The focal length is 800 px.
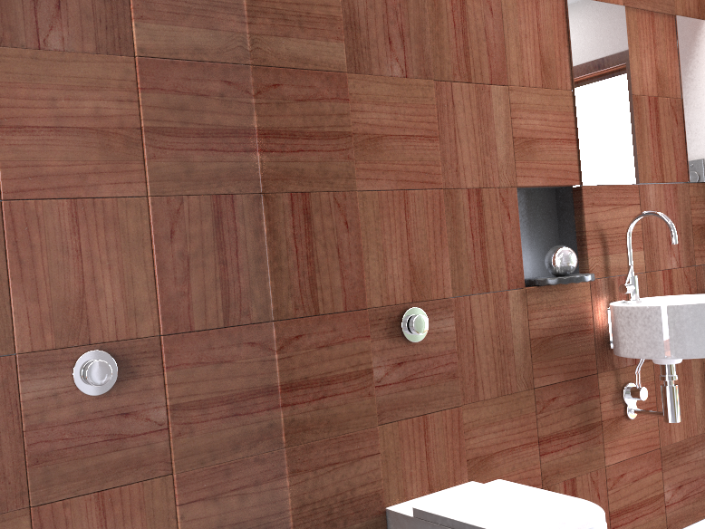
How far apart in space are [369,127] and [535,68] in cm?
43

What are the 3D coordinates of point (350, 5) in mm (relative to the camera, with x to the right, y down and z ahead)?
(-5, -527, 1645)

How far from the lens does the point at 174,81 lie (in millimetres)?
1860

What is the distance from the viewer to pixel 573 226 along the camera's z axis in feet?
4.06

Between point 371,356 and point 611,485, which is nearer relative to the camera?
point 611,485

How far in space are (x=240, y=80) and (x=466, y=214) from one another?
31.7 inches

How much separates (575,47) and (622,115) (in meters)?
0.14

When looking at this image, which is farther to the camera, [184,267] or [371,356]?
[184,267]

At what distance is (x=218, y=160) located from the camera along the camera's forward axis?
1918mm

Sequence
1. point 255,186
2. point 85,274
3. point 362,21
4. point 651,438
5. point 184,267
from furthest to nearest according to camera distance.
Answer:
point 255,186
point 184,267
point 85,274
point 362,21
point 651,438

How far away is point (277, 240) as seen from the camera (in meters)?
1.94

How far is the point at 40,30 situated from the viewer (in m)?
1.69

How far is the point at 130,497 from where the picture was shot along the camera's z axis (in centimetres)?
175

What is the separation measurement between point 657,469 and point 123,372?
1120mm

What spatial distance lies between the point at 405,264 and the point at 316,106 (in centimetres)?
44

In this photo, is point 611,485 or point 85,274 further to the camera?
point 85,274

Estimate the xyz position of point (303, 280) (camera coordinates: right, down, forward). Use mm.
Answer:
(-115, 37, 1862)

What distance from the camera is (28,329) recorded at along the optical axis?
164 cm

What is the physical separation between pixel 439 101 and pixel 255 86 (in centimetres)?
66

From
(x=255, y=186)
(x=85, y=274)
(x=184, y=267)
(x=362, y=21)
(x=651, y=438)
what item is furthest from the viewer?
(x=255, y=186)

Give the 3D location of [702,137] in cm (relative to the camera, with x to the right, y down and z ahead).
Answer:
(46, -17, 106)

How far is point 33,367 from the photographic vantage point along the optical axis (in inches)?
64.8

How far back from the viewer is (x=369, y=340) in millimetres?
1674
